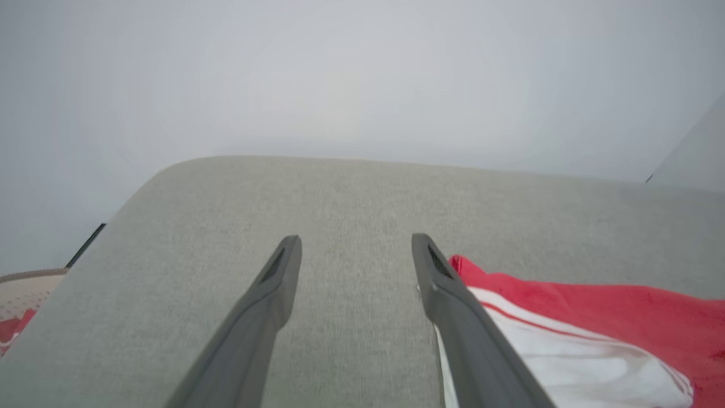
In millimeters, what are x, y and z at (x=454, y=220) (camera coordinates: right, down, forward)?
(95, 27, 283)

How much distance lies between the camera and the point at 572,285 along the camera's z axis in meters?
0.23

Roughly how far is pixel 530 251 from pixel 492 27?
13.63 inches

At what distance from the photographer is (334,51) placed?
433 millimetres

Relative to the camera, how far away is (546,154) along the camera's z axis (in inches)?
22.16

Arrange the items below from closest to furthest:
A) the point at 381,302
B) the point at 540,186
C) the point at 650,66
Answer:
1. the point at 381,302
2. the point at 540,186
3. the point at 650,66

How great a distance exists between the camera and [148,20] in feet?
1.27

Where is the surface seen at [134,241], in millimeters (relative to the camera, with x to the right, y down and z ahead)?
(-226, 47, 269)

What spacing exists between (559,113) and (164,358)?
2.145 feet

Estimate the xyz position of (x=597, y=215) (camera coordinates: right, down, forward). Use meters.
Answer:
(0.256, 0.023, 0.293)

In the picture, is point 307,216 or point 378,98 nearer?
point 307,216

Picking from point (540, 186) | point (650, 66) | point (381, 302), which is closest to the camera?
point (381, 302)

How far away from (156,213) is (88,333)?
12.9 centimetres

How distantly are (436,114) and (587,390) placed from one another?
1.404 feet

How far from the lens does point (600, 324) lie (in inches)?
8.26

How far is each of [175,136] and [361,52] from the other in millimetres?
377

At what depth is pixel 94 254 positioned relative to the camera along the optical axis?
258 mm

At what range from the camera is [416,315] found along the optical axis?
0.21 metres

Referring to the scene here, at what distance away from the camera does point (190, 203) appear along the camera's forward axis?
309 mm

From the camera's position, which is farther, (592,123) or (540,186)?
(592,123)

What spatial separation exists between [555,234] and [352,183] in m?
0.22

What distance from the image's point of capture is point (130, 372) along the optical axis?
18.6cm

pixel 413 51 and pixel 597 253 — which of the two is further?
pixel 413 51
